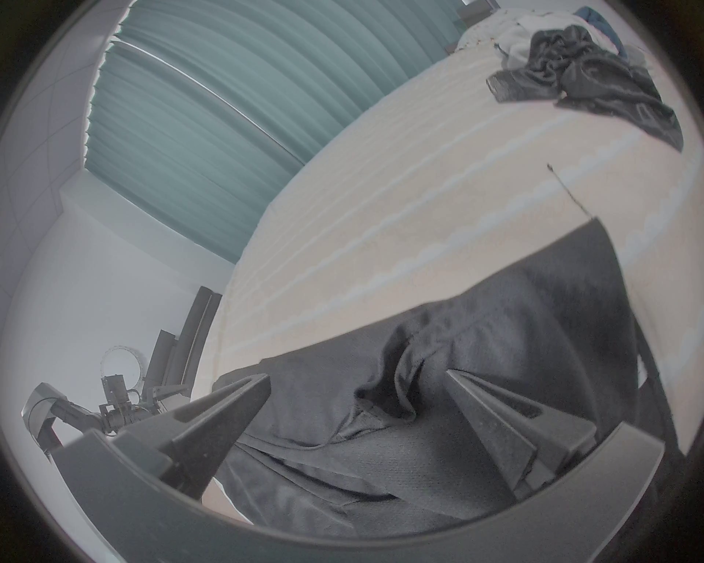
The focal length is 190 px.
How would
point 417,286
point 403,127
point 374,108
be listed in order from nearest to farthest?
point 417,286 < point 403,127 < point 374,108

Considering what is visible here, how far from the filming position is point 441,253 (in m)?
0.151

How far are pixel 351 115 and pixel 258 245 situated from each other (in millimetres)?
1135

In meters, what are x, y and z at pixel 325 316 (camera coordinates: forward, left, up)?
(0.217, 0.030, -0.040)

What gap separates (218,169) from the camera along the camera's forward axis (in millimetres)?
1314

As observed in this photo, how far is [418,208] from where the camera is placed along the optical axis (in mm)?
196

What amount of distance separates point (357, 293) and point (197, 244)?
266.0 centimetres

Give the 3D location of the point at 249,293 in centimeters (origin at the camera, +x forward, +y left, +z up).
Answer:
(49.3, 28.5, -3.3)

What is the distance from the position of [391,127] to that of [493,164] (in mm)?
362

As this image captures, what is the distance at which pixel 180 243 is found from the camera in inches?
70.04

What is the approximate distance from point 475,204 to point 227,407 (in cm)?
21.7

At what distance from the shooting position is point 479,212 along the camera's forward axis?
14.0cm

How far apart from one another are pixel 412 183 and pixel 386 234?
3.28 inches

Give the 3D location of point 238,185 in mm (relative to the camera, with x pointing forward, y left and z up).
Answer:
(1465, 1032, 882)

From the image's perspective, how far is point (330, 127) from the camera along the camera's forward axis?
3.729 feet

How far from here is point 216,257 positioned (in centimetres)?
214.4

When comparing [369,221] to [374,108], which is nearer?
[369,221]

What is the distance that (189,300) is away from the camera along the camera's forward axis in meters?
1.754

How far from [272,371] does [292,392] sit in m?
0.059

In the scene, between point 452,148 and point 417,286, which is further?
point 452,148

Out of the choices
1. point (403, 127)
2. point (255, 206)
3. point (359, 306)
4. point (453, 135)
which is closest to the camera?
point (359, 306)

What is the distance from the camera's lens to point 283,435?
0.158 m

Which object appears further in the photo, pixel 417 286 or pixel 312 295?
pixel 312 295
